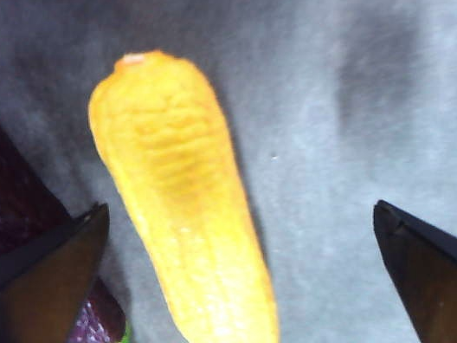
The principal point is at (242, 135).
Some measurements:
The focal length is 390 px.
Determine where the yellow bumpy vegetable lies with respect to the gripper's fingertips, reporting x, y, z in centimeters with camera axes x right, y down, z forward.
(-2.4, -2.6, -1.4)
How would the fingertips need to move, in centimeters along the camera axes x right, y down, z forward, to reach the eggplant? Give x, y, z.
(-7.3, -0.4, -1.0)
